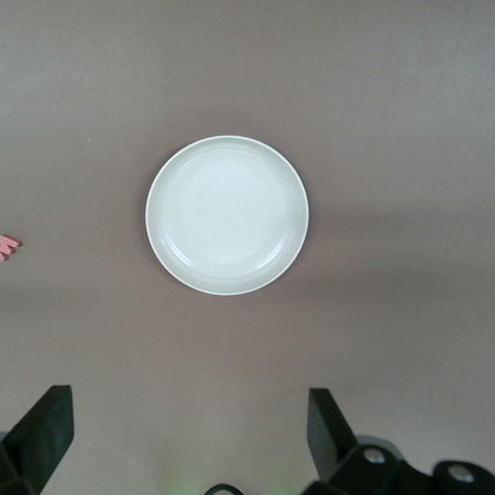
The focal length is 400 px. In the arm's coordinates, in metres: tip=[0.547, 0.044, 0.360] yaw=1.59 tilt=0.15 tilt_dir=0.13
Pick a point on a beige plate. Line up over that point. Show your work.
Beige plate: pixel (226, 214)
Where the gripper would land: (204, 225)
Offset right in the picture ~ 0.028 m
Offset up in the picture ~ 0.013 m
Picture right, in the arm's axes = (cos(yaw), sin(yaw)) = (cos(1.59), sin(1.59)) = (-0.019, 1.000)
Picture up, in the arm's axes = (-sin(yaw), cos(yaw)) = (-1.000, -0.019)
Move = offset right * picture right + offset up * picture up = 0.028 * (-0.019, 1.000) + 0.013 * (-1.000, -0.019) = (-0.014, 0.028) m
Target = tip + move = (0.547, 0.044) + (-0.014, 0.028) = (0.533, 0.072) m
Length of the move = sqrt((-0.014)**2 + 0.028**2) = 0.031 m
Lined up before moving (within 0.02 m)? 0.031 >= 0.02, so no
